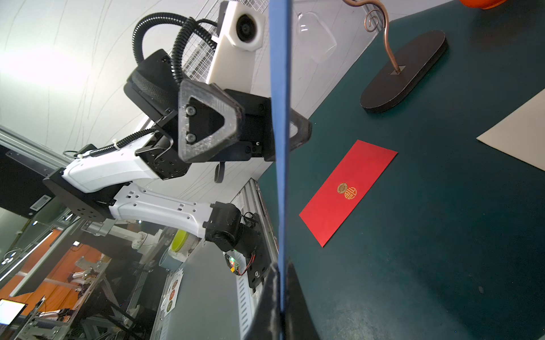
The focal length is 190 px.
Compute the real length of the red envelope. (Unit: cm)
20.5 cm
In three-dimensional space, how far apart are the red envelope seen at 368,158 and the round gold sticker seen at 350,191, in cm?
7.1 cm
